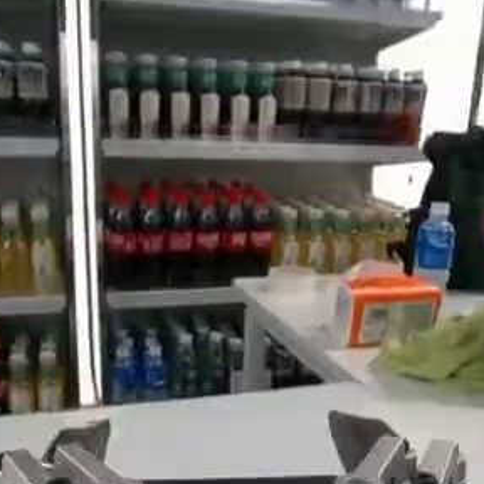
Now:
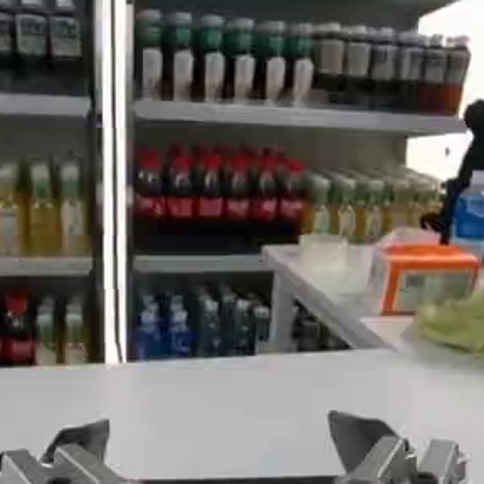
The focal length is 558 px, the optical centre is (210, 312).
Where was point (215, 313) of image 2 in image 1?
[190, 346]
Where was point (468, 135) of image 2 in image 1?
[427, 165]
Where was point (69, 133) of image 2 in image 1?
[38, 173]
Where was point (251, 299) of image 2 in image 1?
[224, 331]
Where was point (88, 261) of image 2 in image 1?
[60, 299]
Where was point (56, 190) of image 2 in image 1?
[26, 229]
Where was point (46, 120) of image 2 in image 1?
[15, 159]
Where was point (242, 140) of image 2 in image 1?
[210, 174]
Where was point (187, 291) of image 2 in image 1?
[161, 325]
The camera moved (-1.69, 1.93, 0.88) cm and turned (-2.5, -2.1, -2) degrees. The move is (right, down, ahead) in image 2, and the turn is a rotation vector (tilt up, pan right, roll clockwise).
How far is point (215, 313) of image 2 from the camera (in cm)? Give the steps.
In image 1: (190, 346)
Lens distortion: small
Corrected for the turn = (190, 346) rotated by (2.5, 2.1, 2) degrees = (210, 321)
Shift in y = 321 − 313 = 8 px, too small to triangulate
Depth by eye ≈ 142.6 cm
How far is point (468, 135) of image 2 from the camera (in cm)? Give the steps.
In image 1: (427, 165)
Lens distortion: small
Corrected for the turn = (427, 165) rotated by (2.5, 2.1, 2) degrees = (459, 144)
Shift in x = 459 − 468 = -9 px, too small to triangulate
Depth by eye ≈ 147.5 cm
